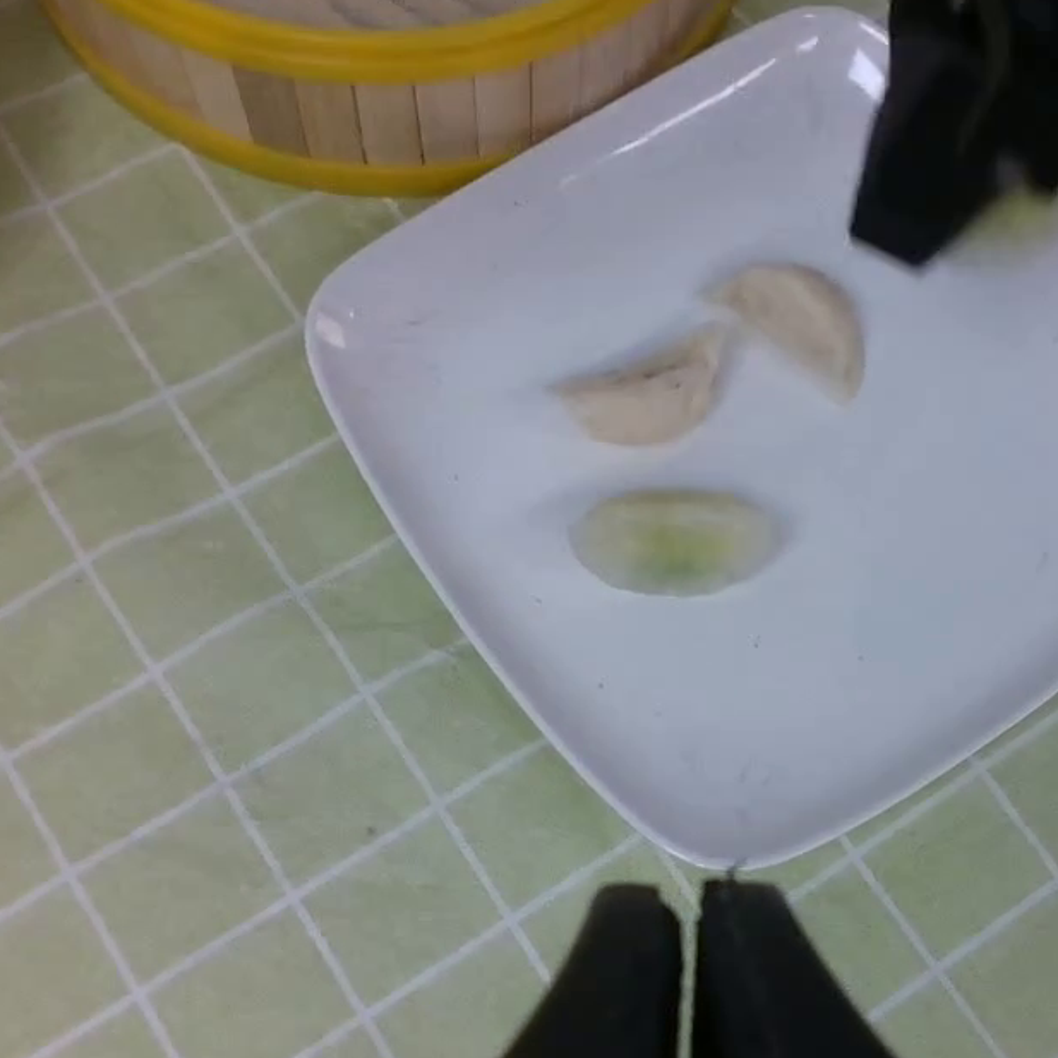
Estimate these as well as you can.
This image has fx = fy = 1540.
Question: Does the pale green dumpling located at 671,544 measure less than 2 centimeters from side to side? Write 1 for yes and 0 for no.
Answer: 0

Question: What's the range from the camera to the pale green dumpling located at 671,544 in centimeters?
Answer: 46.1

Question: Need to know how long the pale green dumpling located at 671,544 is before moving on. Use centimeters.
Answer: 6.5

